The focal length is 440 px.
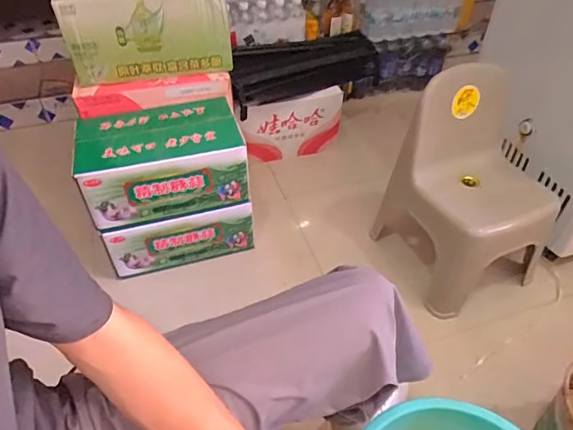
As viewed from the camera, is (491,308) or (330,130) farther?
(330,130)

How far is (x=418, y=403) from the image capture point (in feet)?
2.235

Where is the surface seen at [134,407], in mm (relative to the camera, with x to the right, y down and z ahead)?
(-134, 171, 387)

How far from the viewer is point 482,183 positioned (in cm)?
114.6

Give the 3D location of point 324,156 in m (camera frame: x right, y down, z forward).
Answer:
(0.132, -0.205, 1.525)

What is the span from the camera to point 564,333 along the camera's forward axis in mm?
1153

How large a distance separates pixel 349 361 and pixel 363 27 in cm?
149.5

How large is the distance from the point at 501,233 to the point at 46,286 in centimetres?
88.9

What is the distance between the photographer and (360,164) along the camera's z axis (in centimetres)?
150.1

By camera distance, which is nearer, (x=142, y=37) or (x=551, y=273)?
(x=142, y=37)

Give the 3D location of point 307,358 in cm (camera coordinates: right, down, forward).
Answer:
(2.3, 15.3, 46.8)

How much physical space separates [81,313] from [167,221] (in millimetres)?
747

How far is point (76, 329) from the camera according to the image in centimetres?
34.7

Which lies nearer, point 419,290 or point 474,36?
point 419,290

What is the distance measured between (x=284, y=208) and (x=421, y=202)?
51.2 cm

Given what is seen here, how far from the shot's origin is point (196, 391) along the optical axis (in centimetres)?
39.8

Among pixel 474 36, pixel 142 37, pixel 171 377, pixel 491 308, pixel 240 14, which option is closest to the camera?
pixel 171 377

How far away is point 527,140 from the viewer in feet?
3.918

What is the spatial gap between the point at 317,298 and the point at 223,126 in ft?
2.138

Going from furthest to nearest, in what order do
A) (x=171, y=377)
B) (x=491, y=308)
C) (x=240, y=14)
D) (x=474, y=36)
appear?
(x=474, y=36) → (x=240, y=14) → (x=491, y=308) → (x=171, y=377)

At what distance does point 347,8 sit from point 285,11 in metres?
0.297

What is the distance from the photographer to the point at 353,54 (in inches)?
58.92

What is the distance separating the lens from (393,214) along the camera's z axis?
113.2 cm
